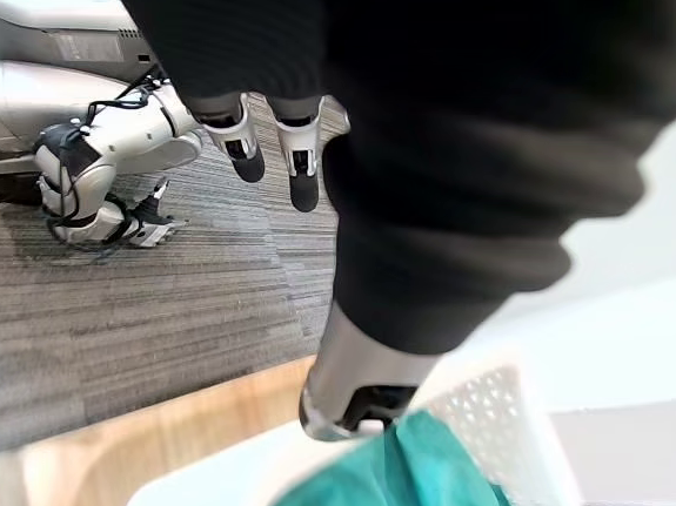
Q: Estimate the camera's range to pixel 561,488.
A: roughly 23.0 centimeters
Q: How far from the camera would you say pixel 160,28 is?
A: roughly 6.6 centimeters
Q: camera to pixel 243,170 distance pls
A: roughly 18.6 centimeters
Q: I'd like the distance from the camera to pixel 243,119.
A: roughly 14.7 centimeters
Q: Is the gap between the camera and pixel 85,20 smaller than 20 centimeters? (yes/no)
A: no
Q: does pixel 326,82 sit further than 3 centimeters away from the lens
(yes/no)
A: yes
